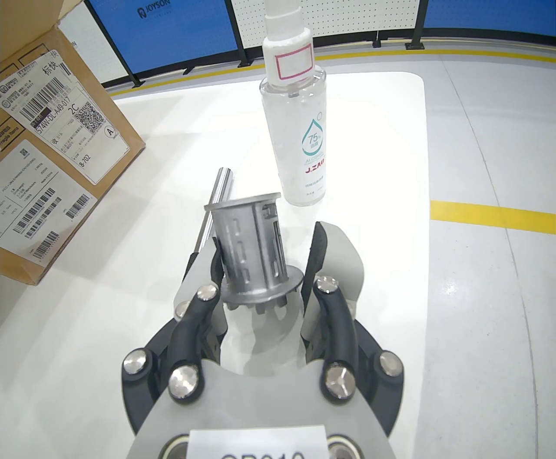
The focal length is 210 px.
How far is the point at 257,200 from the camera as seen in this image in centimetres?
10.1

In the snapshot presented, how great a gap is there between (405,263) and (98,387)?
0.777ft

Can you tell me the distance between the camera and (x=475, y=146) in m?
0.90

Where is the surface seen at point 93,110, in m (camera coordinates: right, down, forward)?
(-0.207, -0.141, 0.233)

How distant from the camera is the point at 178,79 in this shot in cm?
225.6

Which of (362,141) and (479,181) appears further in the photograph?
(479,181)

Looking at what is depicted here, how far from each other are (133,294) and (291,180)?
16.7 cm

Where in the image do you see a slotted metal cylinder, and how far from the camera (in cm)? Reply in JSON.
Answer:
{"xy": [252, 247], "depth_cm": 10.3}

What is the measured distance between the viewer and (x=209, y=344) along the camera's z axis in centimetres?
7.7

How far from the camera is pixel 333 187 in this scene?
0.621ft

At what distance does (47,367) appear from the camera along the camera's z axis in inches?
6.51

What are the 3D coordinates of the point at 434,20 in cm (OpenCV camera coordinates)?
(123.5, -158.0, 135.6)

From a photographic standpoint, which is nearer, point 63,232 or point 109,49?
point 63,232

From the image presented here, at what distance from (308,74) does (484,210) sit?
101.6cm

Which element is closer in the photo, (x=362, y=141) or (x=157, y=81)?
(x=362, y=141)

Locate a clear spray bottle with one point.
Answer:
(295, 130)

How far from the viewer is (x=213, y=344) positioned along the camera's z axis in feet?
0.27

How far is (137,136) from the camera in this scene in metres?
0.29

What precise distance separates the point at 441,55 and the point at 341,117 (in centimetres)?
196.4
